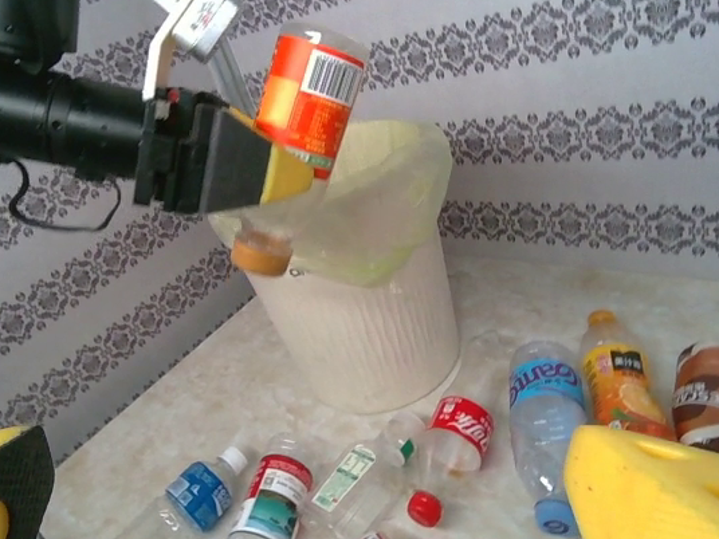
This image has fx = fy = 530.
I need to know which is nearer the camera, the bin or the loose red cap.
The loose red cap
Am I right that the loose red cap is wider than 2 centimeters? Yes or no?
Yes
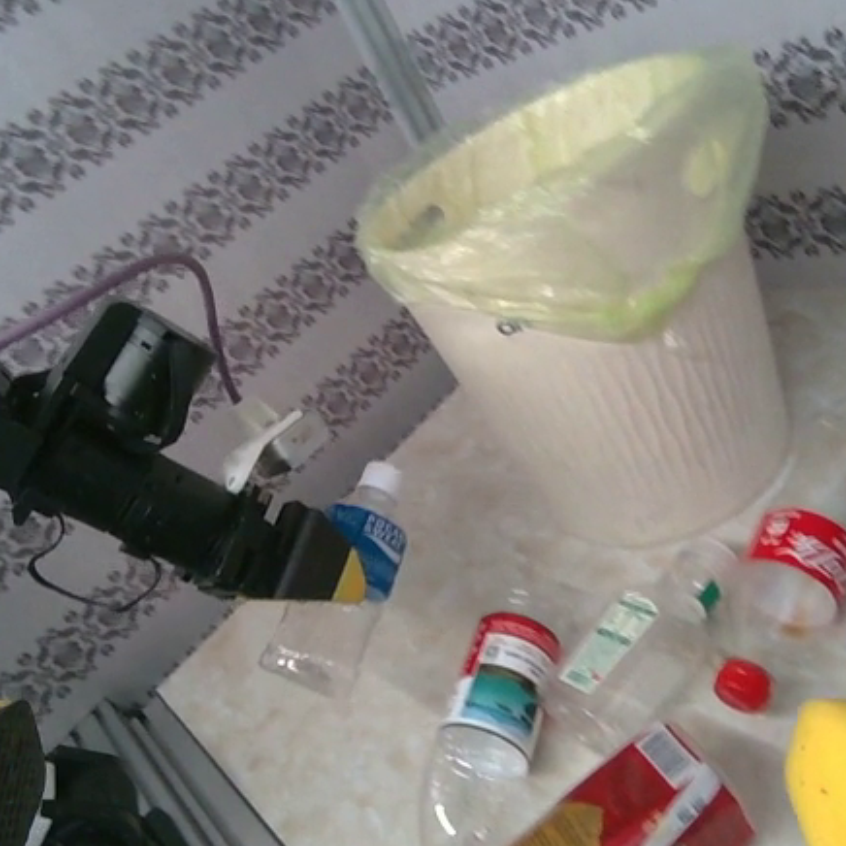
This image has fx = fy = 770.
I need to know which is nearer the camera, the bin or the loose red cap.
The loose red cap
